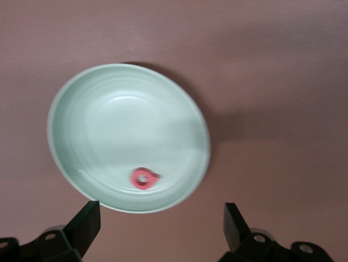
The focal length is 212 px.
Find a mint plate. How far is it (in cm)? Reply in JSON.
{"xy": [87, 104], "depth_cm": 26.3}
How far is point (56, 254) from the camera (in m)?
0.097
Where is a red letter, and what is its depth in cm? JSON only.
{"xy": [144, 178], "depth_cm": 29.4}
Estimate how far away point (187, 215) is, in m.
0.321
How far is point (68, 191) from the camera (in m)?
0.326
